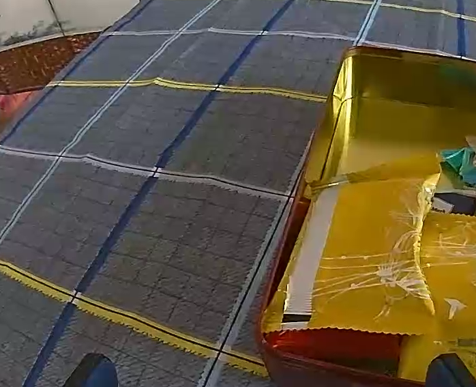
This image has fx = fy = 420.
Report the depth value at the small teal packet near (461, 164). Give it in millimeters. Leave out the unit.
Answer: 216
What's the spatial distance between the plaid tablecloth near (110, 216) and the red tin near (451, 107) in millimeters? Leave out the unit.
Answer: 263
Estimate the true distance between point (144, 257) and the small teal packet near (461, 164). Give it in millimeters. Leave out the unit.
Answer: 196
